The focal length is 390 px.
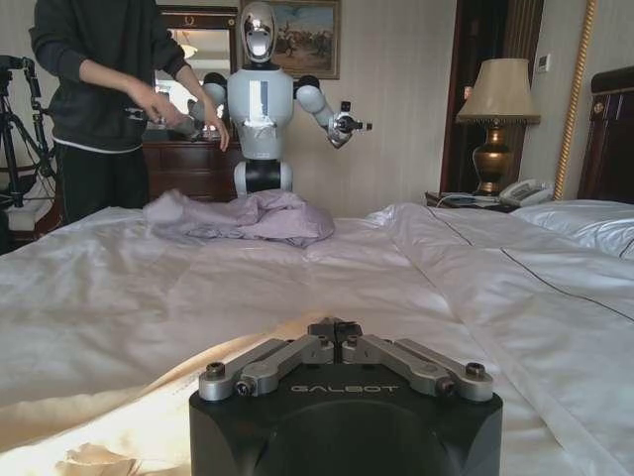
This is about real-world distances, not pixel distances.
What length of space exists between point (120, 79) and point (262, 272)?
798 millimetres

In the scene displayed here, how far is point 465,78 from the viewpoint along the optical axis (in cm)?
321.2

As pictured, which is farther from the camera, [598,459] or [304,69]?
[304,69]

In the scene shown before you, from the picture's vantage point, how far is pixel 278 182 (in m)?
1.829

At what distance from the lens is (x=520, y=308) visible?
1.987ft

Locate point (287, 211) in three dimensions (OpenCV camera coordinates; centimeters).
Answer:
(-7.4, -8.7, 115.8)

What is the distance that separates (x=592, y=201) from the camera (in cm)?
147.0

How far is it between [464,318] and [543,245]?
20.18 inches

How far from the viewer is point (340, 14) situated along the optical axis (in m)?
3.146

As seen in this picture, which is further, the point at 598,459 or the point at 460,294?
the point at 460,294

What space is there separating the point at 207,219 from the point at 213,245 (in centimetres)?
7.5

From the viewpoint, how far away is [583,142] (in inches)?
71.71

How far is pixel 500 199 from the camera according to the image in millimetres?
1971

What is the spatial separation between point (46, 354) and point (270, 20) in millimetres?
1468

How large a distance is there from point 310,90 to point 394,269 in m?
1.051

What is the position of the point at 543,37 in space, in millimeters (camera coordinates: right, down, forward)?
(1269, -1121, 2114)

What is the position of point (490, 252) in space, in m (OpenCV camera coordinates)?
(0.388, 0.025, 0.842)

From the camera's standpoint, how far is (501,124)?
2135 mm

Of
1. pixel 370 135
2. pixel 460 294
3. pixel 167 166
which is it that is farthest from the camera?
pixel 370 135

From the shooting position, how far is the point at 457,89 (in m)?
3.248

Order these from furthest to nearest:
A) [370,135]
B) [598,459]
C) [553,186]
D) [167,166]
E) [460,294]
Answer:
[370,135], [167,166], [553,186], [460,294], [598,459]

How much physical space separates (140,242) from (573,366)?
3.451ft
